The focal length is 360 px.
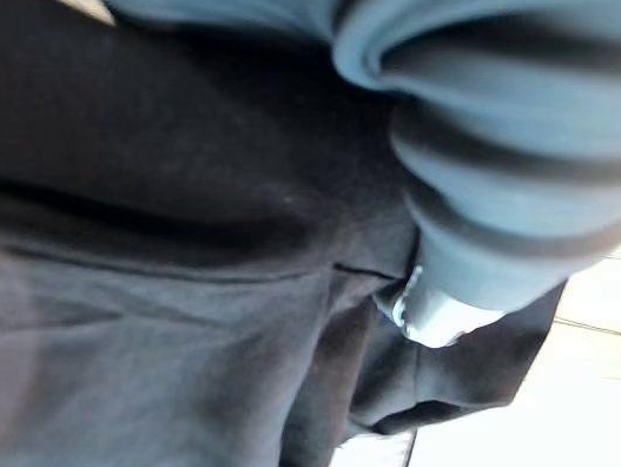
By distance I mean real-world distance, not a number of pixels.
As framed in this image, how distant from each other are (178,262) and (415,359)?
11.4cm

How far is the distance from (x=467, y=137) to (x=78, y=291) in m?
0.096

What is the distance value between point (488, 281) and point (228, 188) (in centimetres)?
6.9

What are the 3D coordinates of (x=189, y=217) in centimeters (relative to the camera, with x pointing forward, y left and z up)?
(9.4, 3.1, 0.4)

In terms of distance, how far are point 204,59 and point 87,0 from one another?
0.025 meters

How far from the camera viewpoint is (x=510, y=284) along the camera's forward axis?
0.082m

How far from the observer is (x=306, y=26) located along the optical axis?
79 millimetres

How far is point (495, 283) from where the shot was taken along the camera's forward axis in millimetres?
83

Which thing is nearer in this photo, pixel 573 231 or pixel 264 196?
pixel 573 231

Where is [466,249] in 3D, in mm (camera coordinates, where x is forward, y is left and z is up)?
(79, -35, -4)

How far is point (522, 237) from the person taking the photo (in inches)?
2.84

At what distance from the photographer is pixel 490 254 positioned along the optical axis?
2.99 inches

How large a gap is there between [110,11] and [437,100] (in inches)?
2.89

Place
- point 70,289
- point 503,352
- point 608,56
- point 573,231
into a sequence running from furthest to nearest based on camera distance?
point 503,352, point 70,289, point 573,231, point 608,56

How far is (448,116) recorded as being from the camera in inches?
2.60

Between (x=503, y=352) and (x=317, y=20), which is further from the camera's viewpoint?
(x=503, y=352)

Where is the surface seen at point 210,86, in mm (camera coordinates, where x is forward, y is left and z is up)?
(88, 23, 34)

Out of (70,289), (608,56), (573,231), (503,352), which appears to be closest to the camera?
(608,56)

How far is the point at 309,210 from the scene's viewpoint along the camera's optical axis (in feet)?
0.325

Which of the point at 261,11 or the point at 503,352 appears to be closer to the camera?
the point at 261,11

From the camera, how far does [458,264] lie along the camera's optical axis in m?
0.085

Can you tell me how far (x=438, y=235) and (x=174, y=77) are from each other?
7.1 cm

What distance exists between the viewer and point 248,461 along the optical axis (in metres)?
0.108
